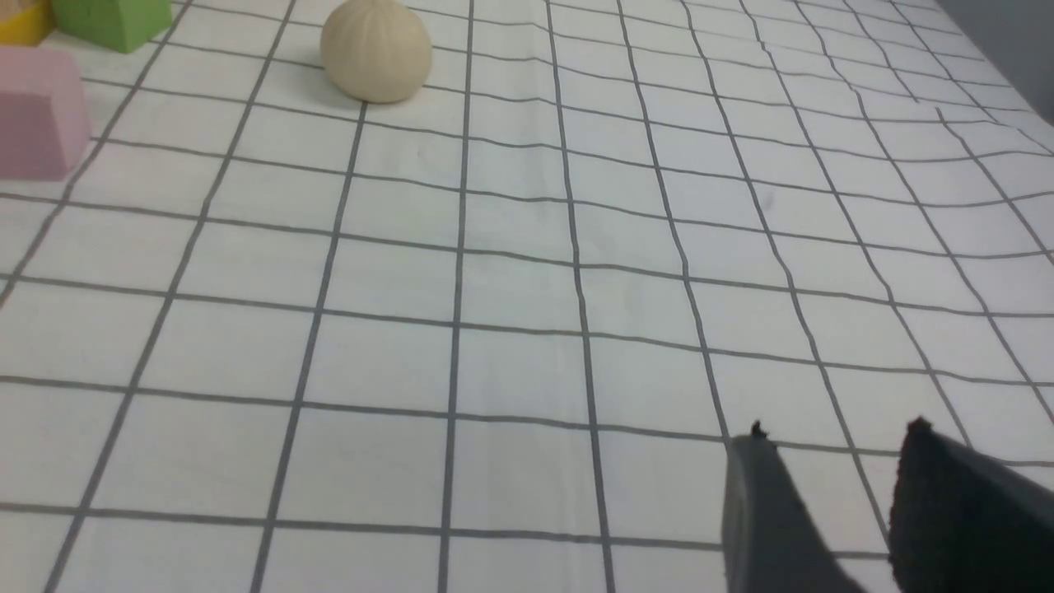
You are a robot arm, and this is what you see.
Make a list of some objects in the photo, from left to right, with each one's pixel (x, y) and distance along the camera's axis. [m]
- pink block: [44, 124]; 0.265 m
- beige round object: [380, 51]; 0.337 m

